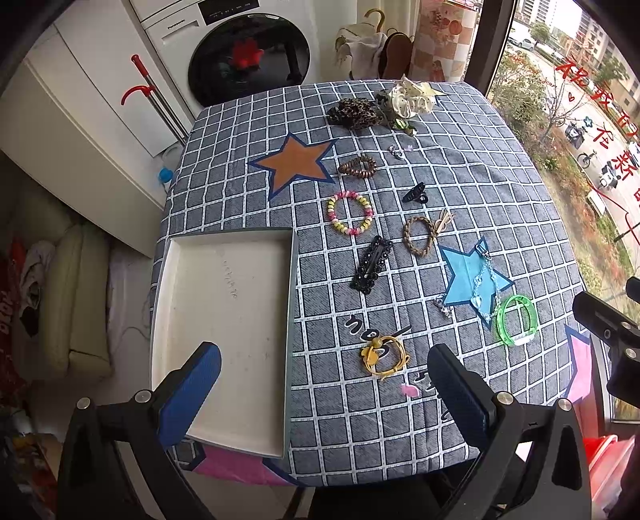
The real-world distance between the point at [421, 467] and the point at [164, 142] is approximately 1319mm.
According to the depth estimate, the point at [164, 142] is 817mm from the camera.
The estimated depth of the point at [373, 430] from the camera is 257mm.
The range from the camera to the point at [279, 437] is 263mm.
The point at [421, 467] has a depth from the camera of 230mm.
